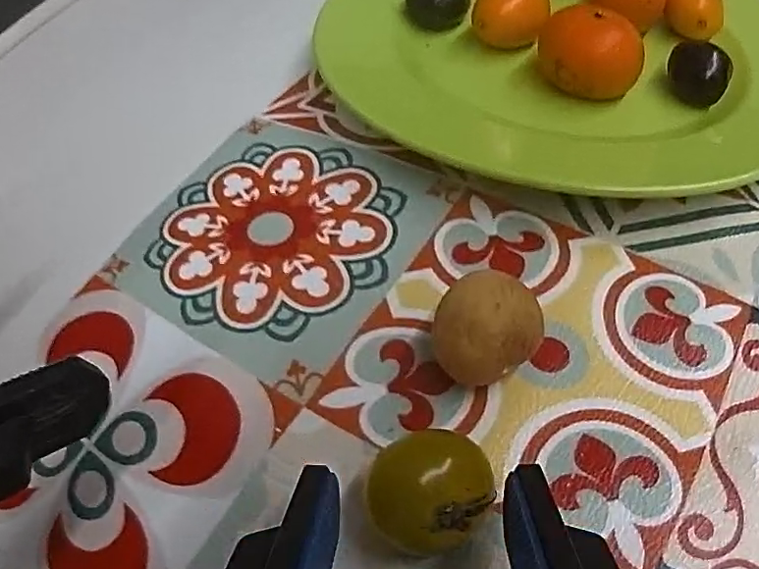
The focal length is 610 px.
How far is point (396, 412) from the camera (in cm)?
15.7
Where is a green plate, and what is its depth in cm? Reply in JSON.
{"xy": [459, 101], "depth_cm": 21.8}
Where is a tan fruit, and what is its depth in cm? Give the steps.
Pixel: (486, 331)
Edges: (444, 368), (526, 287)
Span in pixels = √((526 − 444)² + (368 − 287)²) = 115 px
True span ≈ 2.8 cm
Depth = focal length × true span ÷ span in pixels = 610 × 2.8 ÷ 115 = 14.9 cm
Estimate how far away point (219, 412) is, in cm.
16.1
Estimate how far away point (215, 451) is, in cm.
15.4
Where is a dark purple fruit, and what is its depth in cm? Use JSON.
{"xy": [698, 66], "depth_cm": 19.9}
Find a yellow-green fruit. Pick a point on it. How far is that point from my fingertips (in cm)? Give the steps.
Where the fingertips would meet: pixel (426, 485), depth ≈ 12.9 cm
Yellow-green fruit: pixel (431, 482), depth ≈ 12.2 cm
Forward = object depth − fingertip depth = 12.2 − 12.9 = -0.7 cm
Right of the fingertips ≈ 0.1 cm
Down from the fingertips ≈ -0.3 cm
Distance = √(forward² + right² + down²) = √((-0.7)² + 0.1² + (-0.3)²) = 0.8 cm
